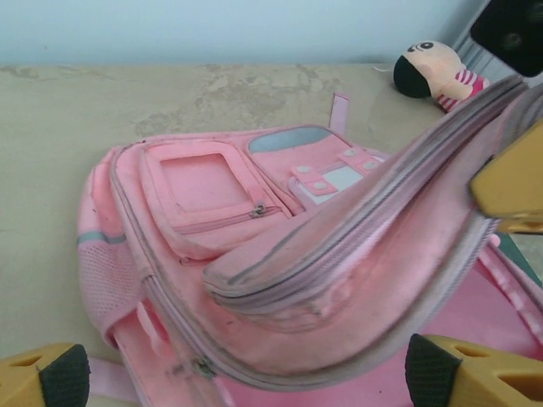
Is the thin pink strap at (110,382) on the gripper's right or left side?
left
please estimate depth for the thin pink strap at (110,382)
[centimetres]
29.0
